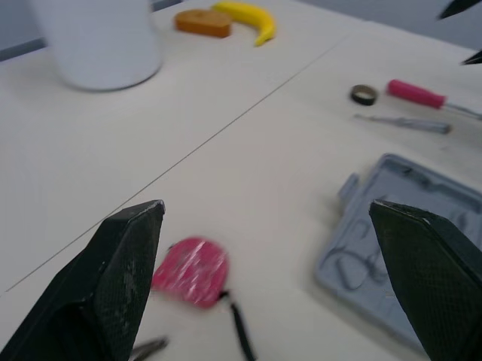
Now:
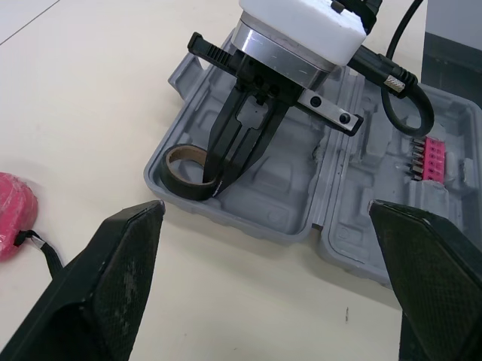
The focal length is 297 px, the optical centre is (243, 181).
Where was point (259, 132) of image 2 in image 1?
hidden
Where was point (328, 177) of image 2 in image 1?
hidden
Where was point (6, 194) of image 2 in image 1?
[217, 260]
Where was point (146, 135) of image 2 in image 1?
[309, 231]
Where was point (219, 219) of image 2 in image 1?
[370, 320]
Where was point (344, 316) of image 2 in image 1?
out of view
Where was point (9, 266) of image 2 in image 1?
[208, 315]
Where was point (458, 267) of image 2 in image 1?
on the gripper
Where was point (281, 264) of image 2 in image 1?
out of view
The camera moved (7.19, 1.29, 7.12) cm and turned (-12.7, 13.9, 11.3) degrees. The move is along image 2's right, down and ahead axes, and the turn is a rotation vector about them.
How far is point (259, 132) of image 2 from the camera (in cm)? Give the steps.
Same point in image 1: hidden, so can't triangulate
Estimated depth: about 18.1 cm
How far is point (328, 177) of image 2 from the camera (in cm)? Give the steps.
Same point in image 1: hidden, so can't triangulate
Estimated depth: about 22.1 cm
